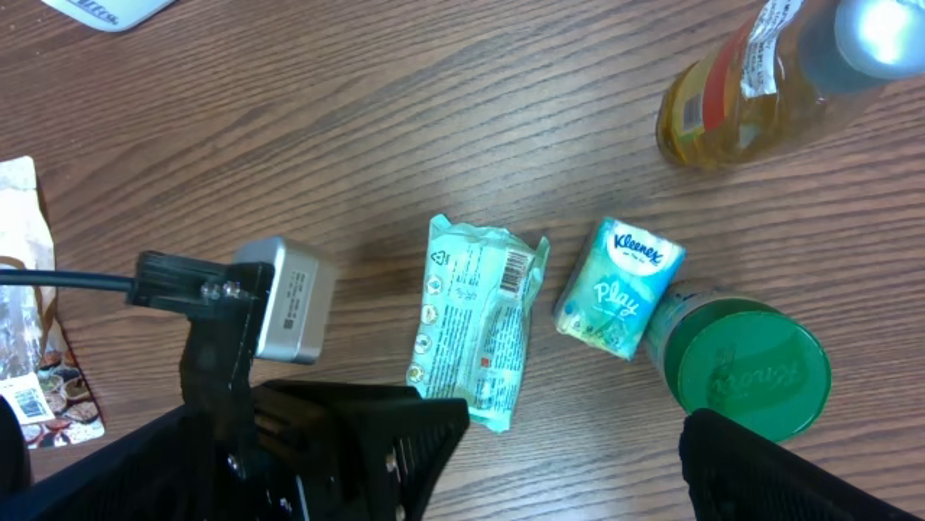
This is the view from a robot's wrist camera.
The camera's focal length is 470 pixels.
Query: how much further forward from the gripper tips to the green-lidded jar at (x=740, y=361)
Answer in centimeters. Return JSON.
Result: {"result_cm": 10.4}
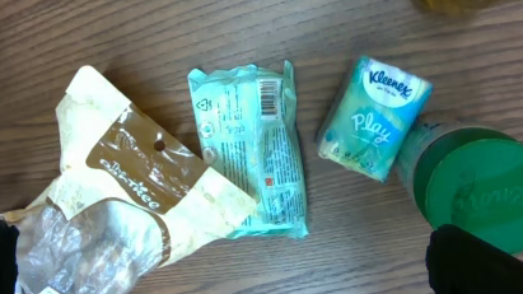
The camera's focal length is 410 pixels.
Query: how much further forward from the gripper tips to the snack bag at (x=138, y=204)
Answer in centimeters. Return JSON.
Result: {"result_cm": 16.9}
